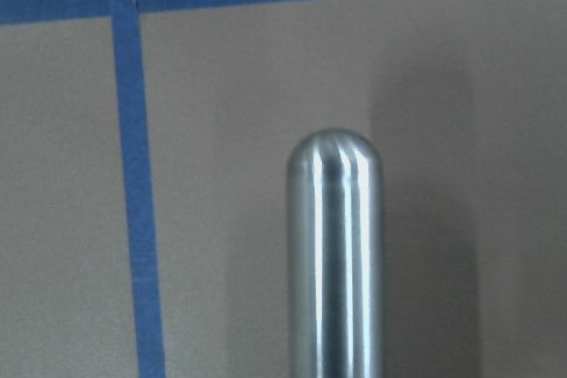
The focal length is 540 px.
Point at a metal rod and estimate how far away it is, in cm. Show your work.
Position in the image: (334, 165)
Endpoints: (290, 302), (381, 301)
Size in pixels = √((381 − 290)² + (302 − 301)²) = 91 px
True size ≈ 2.3 cm
Distance = focal length × true size / size in pixels = 540 × 2.3 / 91 = 13.6 cm
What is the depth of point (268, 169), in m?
0.17
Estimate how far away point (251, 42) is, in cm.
17.0
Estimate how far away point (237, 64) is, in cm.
17.1
